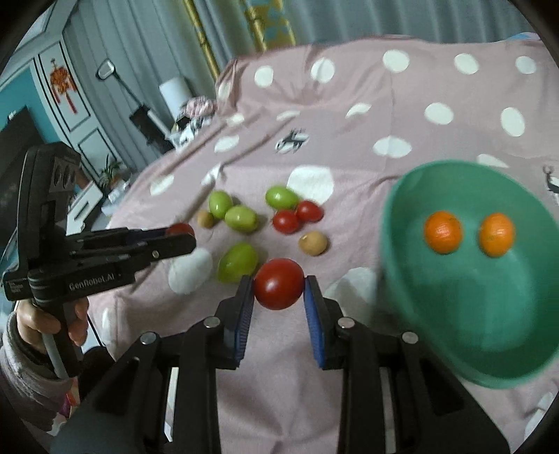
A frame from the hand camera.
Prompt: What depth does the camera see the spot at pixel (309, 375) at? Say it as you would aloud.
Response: Twelve centimetres

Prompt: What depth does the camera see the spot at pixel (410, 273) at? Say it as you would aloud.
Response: Seventeen centimetres

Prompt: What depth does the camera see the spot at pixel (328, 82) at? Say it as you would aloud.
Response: Forty-seven centimetres

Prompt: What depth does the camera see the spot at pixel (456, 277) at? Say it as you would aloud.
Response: Fifteen centimetres

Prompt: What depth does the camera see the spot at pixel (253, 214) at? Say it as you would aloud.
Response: Twenty-six centimetres

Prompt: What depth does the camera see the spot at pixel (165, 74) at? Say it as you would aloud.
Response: One hundred one centimetres

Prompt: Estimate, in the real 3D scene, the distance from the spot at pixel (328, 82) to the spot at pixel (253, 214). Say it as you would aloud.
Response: Forty-five centimetres

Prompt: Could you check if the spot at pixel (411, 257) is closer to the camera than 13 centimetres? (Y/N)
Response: N

